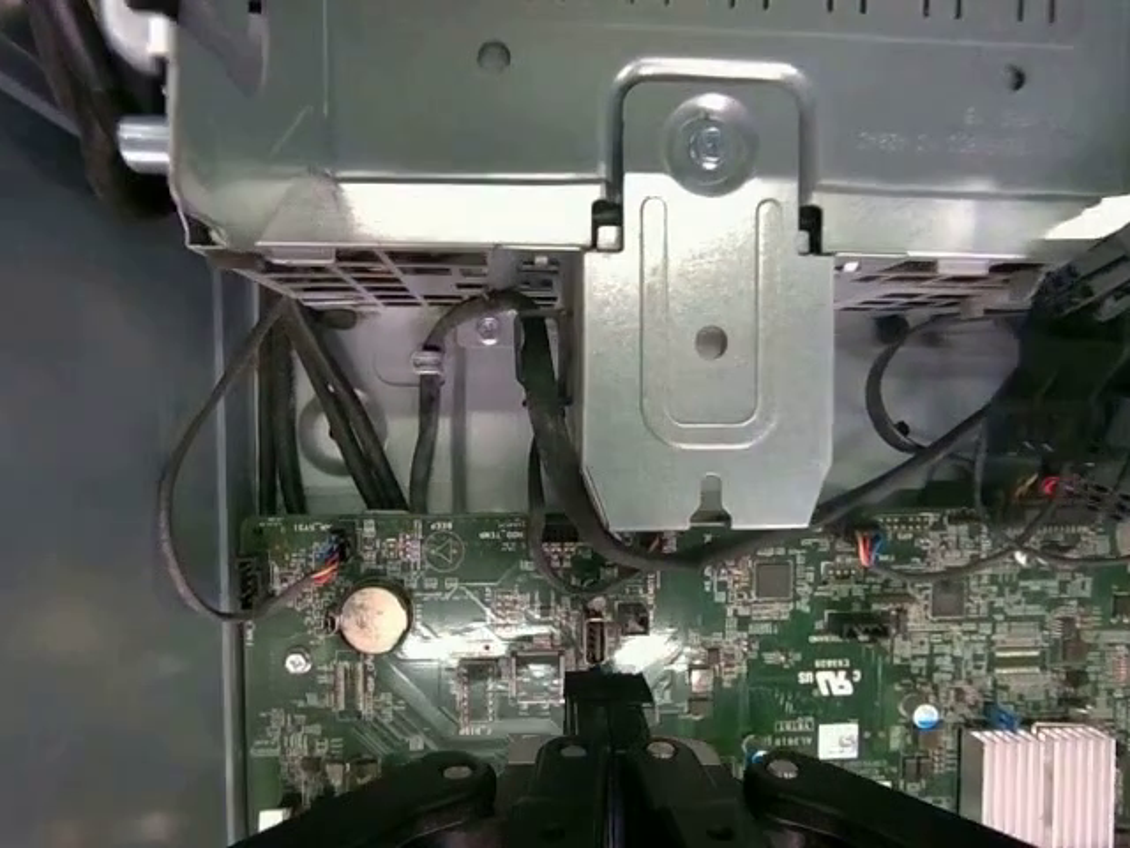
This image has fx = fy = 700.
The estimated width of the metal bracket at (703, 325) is 4.9 cm.
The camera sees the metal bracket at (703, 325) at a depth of 13.3 cm.
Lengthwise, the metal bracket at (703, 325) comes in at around 8.6 cm.
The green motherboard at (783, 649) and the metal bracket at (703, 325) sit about 13.6 cm from each other.
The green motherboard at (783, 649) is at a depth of 22.5 cm.
